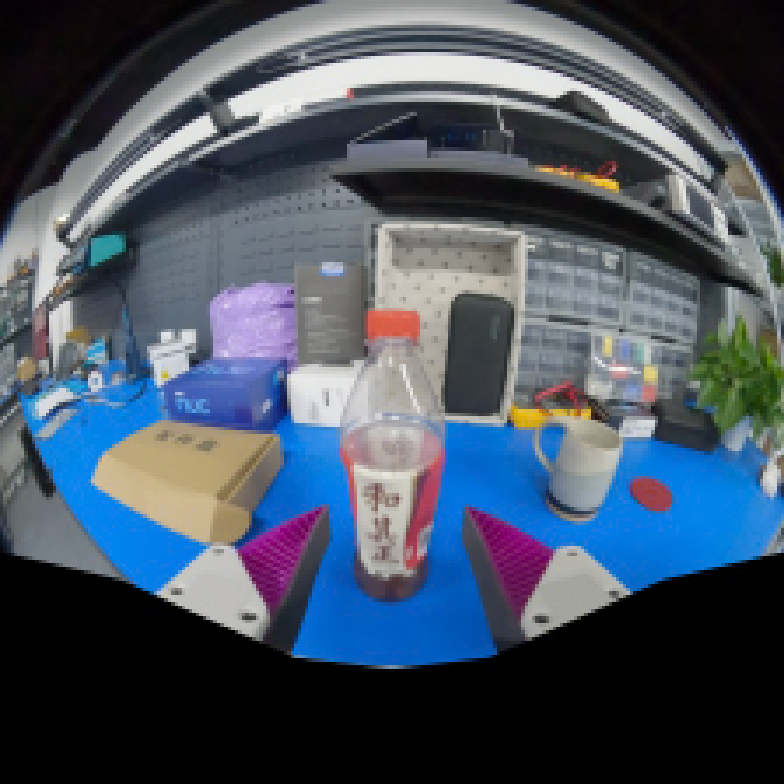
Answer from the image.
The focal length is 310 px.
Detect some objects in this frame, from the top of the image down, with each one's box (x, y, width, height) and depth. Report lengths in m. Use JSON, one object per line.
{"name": "white pegboard bin", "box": [374, 220, 154, 207], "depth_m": 0.541}
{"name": "dark gray box", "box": [294, 262, 74, 102], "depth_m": 0.555}
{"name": "purple plastic bag", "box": [210, 284, 88, 87], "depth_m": 0.571}
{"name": "black rectangular case", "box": [444, 294, 70, 122], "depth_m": 0.488}
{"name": "plastic bottle", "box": [340, 312, 104, 290], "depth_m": 0.155}
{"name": "white box", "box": [147, 340, 42, 48], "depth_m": 0.740}
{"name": "blue box", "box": [164, 357, 123, 73], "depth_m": 0.423}
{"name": "white box", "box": [287, 360, 73, 67], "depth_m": 0.513}
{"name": "ceramic mug", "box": [532, 416, 91, 106], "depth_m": 0.275}
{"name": "brown cardboard box", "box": [91, 420, 193, 122], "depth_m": 0.260}

